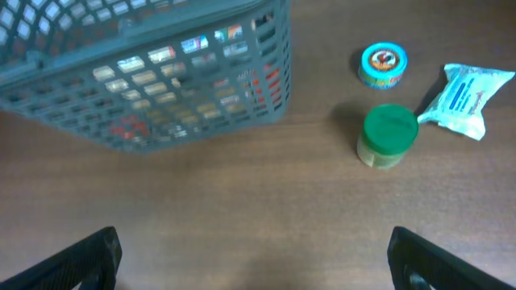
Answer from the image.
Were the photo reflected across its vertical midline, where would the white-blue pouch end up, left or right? Left.
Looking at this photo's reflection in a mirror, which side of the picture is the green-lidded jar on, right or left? Left.
